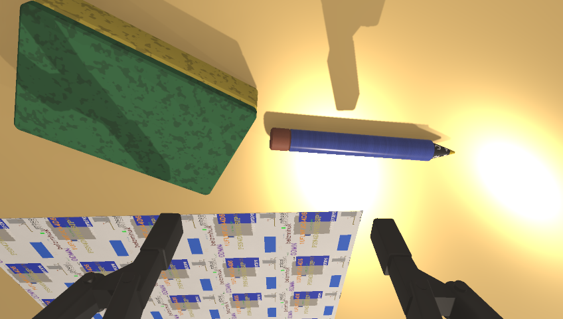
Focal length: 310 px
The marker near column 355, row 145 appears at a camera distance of 17 cm.
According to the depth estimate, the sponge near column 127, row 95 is 13 cm from the camera.
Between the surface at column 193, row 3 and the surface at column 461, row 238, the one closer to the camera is the surface at column 193, row 3.
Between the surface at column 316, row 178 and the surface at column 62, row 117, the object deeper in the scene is the surface at column 316, row 178.
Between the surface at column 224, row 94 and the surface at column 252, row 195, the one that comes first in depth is the surface at column 224, row 94.
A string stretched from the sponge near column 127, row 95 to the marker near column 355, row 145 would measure 12 cm.
